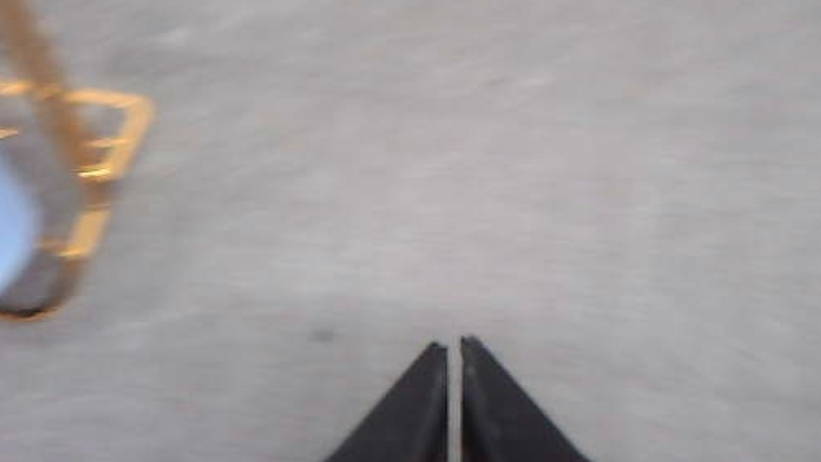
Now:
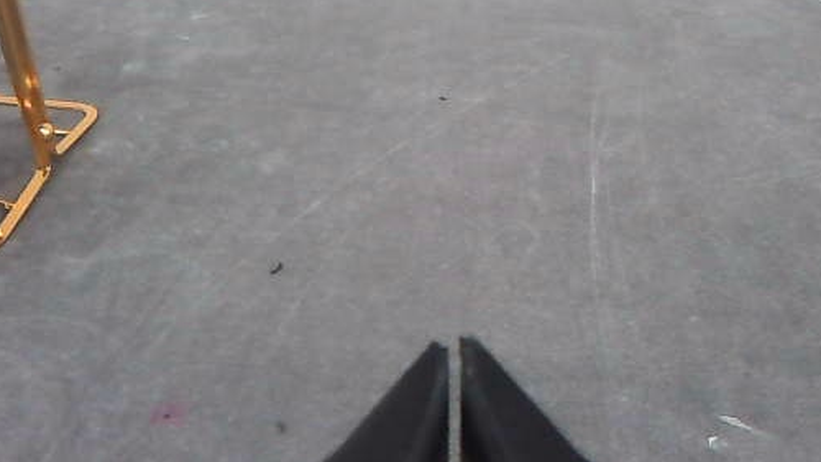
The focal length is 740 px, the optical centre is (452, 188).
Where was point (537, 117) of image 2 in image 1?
[598, 111]
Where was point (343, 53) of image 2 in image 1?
[396, 8]
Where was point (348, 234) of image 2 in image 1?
[392, 288]
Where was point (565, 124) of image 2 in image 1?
[627, 122]
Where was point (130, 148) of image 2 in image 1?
[180, 164]
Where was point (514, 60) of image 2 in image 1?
[582, 14]
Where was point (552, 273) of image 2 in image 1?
[590, 347]
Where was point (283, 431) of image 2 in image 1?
out of view
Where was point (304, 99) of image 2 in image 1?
[353, 85]
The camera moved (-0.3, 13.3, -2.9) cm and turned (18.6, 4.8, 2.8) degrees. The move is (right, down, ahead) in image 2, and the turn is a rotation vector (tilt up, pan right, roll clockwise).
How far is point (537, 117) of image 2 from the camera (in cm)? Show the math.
Same point in image 1: (598, 111)
Lens distortion: small
Corrected for the turn = (598, 111) rotated by (-18.6, -4.8, -2.8) degrees = (538, 348)
Shift in y = 348 - 117 = 231 px
Pixels from centre = 348 - 188 = 160 px
Depth = (focal length * move down - pixels from centre * move ahead) / shift = (740 * 13.3 - 160 * (-2.9)) / 231 = (9842 - (-464)) / 231 = 10306 / 231 = 44.6 cm
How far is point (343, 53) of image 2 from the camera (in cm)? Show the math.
Same point in image 1: (396, 8)
Lens distortion: small
Corrected for the turn = (396, 8) rotated by (-18.6, -4.8, -2.8) degrees = (332, 256)
Shift in y = 256 - 53 = 203 px
Pixels from centre = 256 - 188 = 68 px
Depth = (focal length * move down - pixels from centre * move ahead) / shift = (740 * 13.3 - 68 * (-2.9)) / 203 = (9842 - (-197.2)) / 203 = 10039.2 / 203 = 49.5 cm
